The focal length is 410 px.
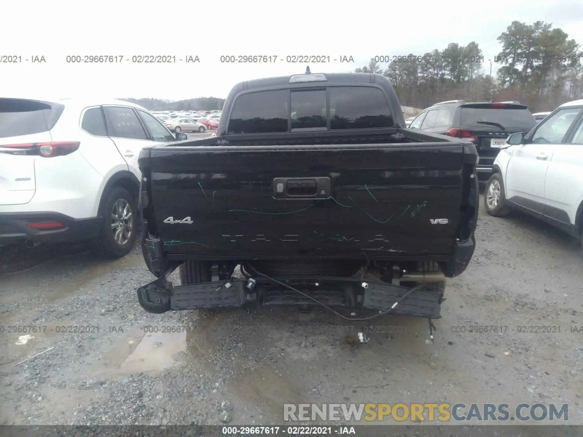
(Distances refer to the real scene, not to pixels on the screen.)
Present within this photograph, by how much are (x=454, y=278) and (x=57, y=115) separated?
4552 millimetres

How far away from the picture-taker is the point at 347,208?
2.61 metres

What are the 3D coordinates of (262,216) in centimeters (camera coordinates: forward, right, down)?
(267, -19, -1)

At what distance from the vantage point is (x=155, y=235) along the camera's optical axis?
292 cm

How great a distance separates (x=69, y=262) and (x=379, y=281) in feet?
12.9

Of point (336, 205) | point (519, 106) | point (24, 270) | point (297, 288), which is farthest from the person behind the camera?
point (519, 106)

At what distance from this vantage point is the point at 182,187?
2.68 meters

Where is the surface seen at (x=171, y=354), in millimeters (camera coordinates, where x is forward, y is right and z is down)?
(3170, -919, 1040)

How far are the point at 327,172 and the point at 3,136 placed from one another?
3353 mm

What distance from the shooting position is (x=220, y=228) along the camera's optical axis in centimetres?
274

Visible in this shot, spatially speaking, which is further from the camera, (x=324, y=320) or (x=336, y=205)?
(x=324, y=320)

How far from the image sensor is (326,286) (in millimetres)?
3102

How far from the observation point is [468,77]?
20.4m

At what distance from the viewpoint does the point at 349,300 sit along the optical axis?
9.77 ft

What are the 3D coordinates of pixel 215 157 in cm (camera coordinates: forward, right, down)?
(261, -48, -39)

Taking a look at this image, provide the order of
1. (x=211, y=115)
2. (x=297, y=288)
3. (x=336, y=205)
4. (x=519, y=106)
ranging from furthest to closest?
(x=211, y=115) → (x=519, y=106) → (x=297, y=288) → (x=336, y=205)

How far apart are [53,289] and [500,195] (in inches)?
248

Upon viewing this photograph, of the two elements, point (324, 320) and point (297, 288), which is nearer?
point (297, 288)

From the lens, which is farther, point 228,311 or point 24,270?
point 24,270

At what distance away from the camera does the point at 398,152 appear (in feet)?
8.16

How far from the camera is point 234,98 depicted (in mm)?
4410

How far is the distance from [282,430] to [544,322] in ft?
8.57

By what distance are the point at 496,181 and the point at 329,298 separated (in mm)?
5030
